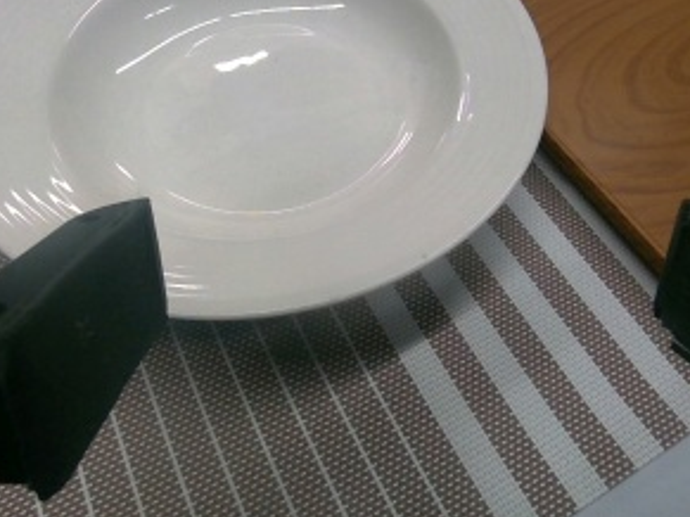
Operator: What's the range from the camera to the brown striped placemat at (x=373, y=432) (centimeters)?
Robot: 15.7 centimeters
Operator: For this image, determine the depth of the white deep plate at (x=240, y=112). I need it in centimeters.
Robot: 21.4 centimeters
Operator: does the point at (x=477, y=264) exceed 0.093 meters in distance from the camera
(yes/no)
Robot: yes
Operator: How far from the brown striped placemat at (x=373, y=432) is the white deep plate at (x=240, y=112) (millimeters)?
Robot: 137 millimeters
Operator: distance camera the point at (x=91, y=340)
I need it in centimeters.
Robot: 7.2 centimeters
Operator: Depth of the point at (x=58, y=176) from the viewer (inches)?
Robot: 7.0 inches
